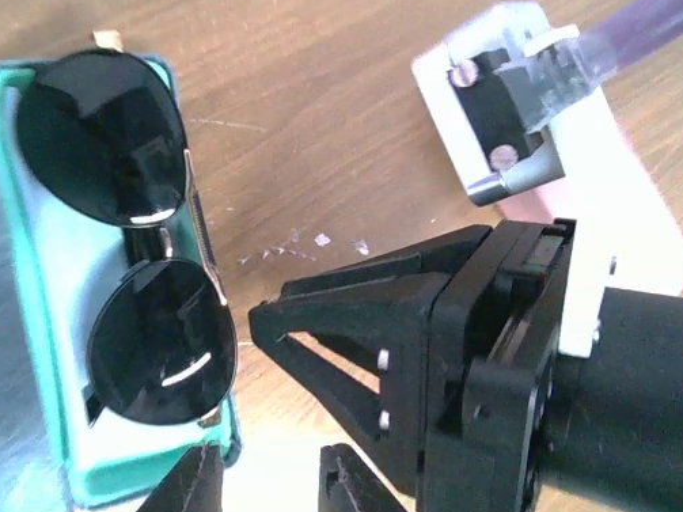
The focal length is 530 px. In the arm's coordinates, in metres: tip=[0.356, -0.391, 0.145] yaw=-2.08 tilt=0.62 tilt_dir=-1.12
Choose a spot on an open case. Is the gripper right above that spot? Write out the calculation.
Open case: pixel (126, 462)
Spot straight below the gripper: (158, 398)
Gap right in the image ≈ -0.010 m
Gap up in the image ≈ -0.026 m
Image right, in the arm's axes = (cos(yaw), sin(yaw)) = (cos(-2.08), sin(-2.08)) = (-0.487, -0.873)
Image up, in the arm's axes = (-sin(yaw), cos(yaw)) = (0.873, -0.487)
Move = gap right × image right + gap up × image up = -0.010 × (-0.487, -0.873) + (-0.026) × (0.873, -0.487) = (-0.018, 0.021) m
New position = tip + move = (0.356, -0.391) + (-0.018, 0.021) = (0.338, -0.370) m
Distance to move = √((-0.018)² + 0.021²) = 0.028 m
Lined up (within 0.02 m)? 0.028 ≥ 0.02, so no
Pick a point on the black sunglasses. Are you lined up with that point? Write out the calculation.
Black sunglasses: pixel (140, 228)
Spot straight below the gripper: (158, 398)
Gap right in the image ≈ -0.007 m
Gap up in the image ≈ 0.061 m
Image right, in the arm's axes = (cos(yaw), sin(yaw)) = (cos(-2.08), sin(-2.08)) = (-0.487, -0.873)
Image up, in the arm's axes = (-sin(yaw), cos(yaw)) = (0.873, -0.487)
Move = gap right × image right + gap up × image up = -0.007 × (-0.487, -0.873) + 0.061 × (0.873, -0.487) = (0.057, -0.024) m
New position = tip + move = (0.356, -0.391) + (0.057, -0.024) = (0.413, -0.415) m
Distance to move = √(0.057² + (-0.024)²) = 0.062 m
Lined up (within 0.02 m)? 0.062 ≥ 0.02, so no
